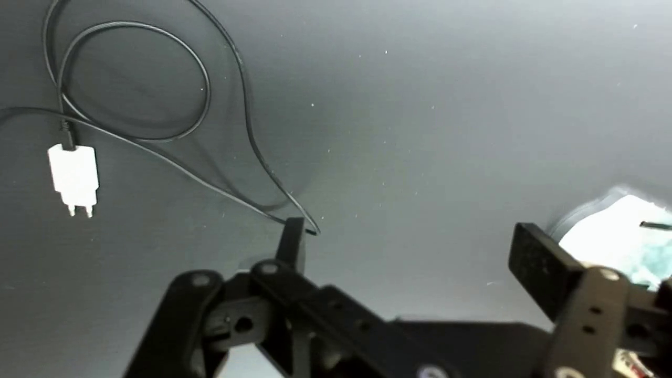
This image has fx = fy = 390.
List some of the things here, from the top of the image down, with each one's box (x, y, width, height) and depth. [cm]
- black cable: [3, 0, 317, 235]; 41.0 cm
- white power adapter: [48, 144, 51, 74]; 43.0 cm
- clear plastic bag: [548, 185, 124, 105]; 57.8 cm

